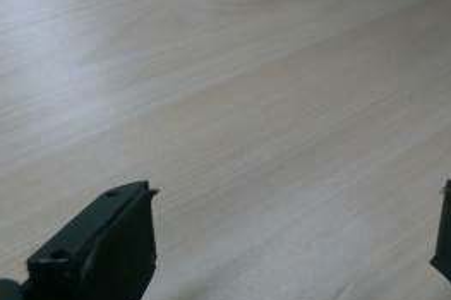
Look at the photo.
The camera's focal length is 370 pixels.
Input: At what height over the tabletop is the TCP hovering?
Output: 2.2 centimeters
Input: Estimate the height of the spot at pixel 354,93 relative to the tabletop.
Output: 0.0 centimeters
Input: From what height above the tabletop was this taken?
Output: 11.7 centimeters
